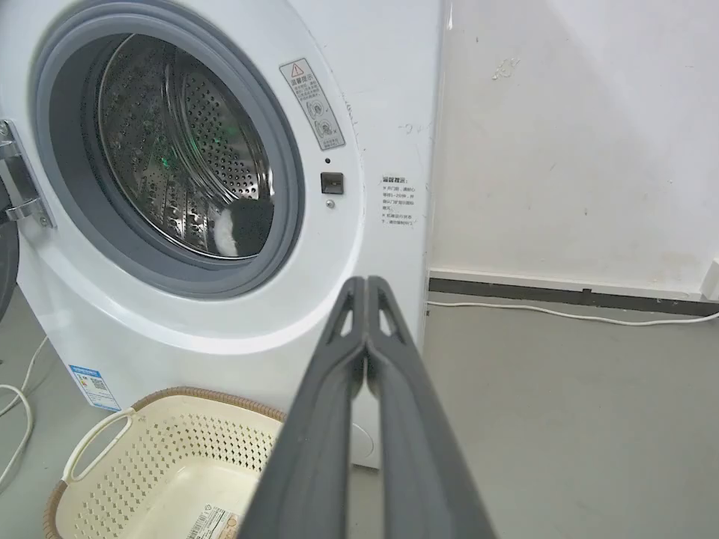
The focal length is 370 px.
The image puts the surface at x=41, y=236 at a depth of 492 mm.
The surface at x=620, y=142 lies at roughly 732 mm from the camera.
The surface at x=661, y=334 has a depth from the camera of 822 mm.
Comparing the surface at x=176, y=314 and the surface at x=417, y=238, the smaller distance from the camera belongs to the surface at x=417, y=238.
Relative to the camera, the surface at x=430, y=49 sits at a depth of 271 mm.
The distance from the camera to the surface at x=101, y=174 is 492 mm.
